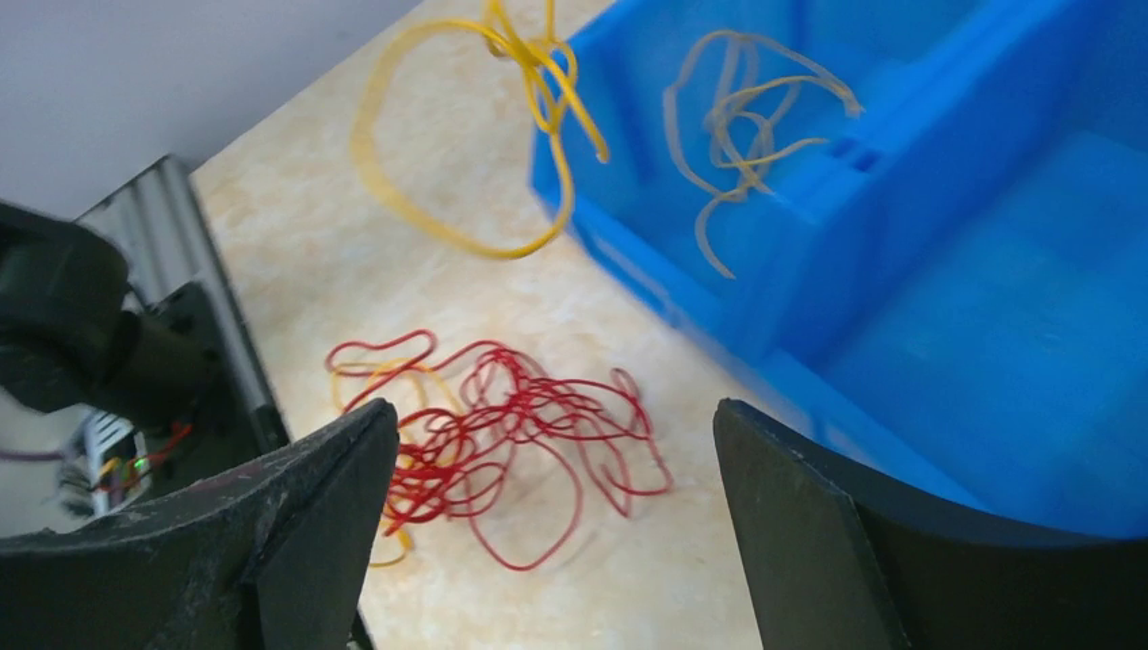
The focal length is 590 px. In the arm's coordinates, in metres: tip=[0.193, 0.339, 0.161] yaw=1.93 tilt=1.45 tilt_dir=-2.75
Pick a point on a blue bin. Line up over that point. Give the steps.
Blue bin: at (926, 318)
Spot straight below the gripper: (659, 543)
Gap right in the picture ≈ 0.138 m
Gap up in the picture ≈ 0.090 m
Picture right, in the arm's axes = (cos(yaw), sin(yaw)) = (cos(1.93), sin(1.93)) = (-0.352, 0.936)
Picture up, in the arm's axes = (-sin(yaw), cos(yaw)) = (-0.936, -0.352)
Move = gap right * picture right + gap up * picture up = 0.138 * (-0.352, 0.936) + 0.090 * (-0.936, -0.352) = (-0.133, 0.097) m
Goal = tip + move = (0.193, 0.339) + (-0.133, 0.097) = (0.060, 0.436) m
Length of the move = sqrt((-0.133)^2 + 0.097^2) = 0.165 m
Lined up to begin with (within 0.02 m)? 0.165 >= 0.02, so no
